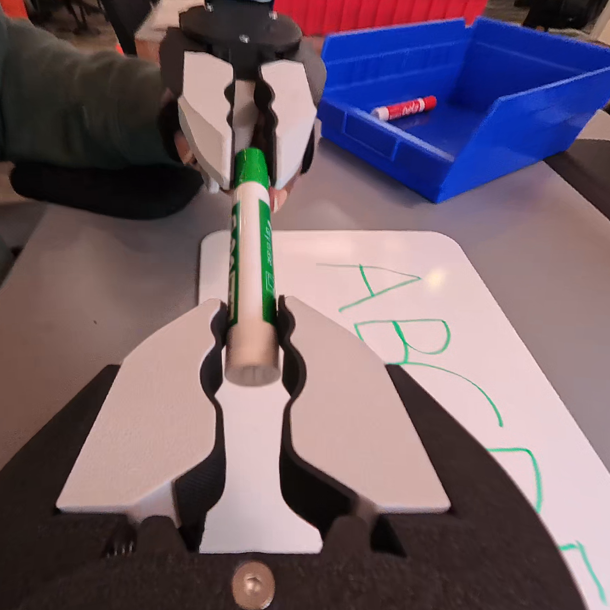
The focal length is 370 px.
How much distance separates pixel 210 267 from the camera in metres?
0.293

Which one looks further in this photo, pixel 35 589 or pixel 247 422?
pixel 247 422

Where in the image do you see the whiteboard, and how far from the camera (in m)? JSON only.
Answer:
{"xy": [409, 315], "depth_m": 0.291}

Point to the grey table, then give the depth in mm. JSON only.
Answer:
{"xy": [98, 267], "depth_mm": 276}

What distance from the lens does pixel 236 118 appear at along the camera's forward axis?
239 mm

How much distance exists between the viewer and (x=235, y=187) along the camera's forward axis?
0.170 metres

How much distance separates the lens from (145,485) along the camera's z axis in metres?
0.061

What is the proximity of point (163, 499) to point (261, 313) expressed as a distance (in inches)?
2.80

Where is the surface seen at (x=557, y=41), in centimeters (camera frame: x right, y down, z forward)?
(29.7, -31.6, 52.0)

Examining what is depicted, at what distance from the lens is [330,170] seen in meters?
0.437

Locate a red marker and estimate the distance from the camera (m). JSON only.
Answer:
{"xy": [404, 107], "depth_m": 0.547}

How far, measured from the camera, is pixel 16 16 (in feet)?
10.087

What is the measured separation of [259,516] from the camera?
0.175 meters

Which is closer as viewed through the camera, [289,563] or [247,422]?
[289,563]

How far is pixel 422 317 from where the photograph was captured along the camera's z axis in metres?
0.291

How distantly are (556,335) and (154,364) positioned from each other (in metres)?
0.304

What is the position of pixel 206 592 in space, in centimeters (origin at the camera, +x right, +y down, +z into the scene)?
(-1.3, 3.8, 4.5)

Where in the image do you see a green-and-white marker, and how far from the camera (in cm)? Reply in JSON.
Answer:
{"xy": [251, 267], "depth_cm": 13.7}

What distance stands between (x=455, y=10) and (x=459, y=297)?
0.712m

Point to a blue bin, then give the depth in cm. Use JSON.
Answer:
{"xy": [481, 153], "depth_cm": 38.4}

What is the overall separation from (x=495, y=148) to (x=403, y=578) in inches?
16.77
